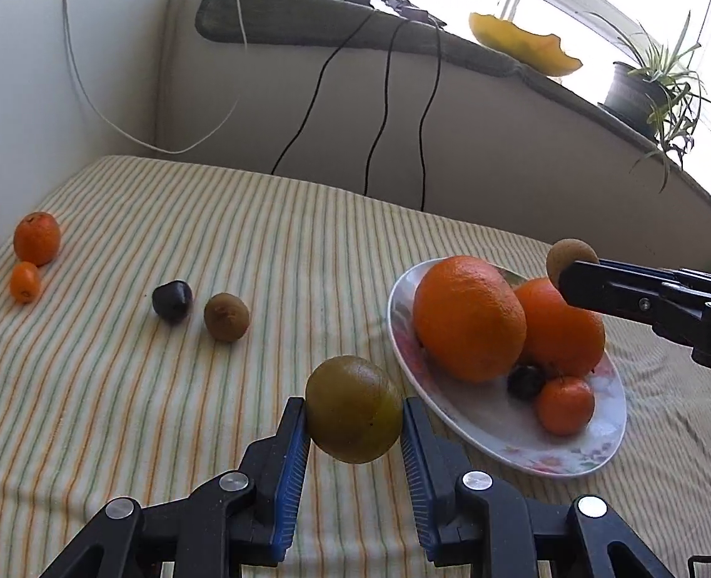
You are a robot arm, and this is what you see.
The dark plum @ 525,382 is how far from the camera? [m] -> About 0.219 m from the camera.
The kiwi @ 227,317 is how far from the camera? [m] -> About 0.198 m from the camera.
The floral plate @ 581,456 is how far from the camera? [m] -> About 0.173 m from the camera.
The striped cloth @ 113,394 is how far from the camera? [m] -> About 0.160 m from the camera.
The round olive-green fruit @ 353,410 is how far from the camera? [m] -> About 0.104 m from the camera.
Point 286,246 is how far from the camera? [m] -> About 0.291 m from the camera.
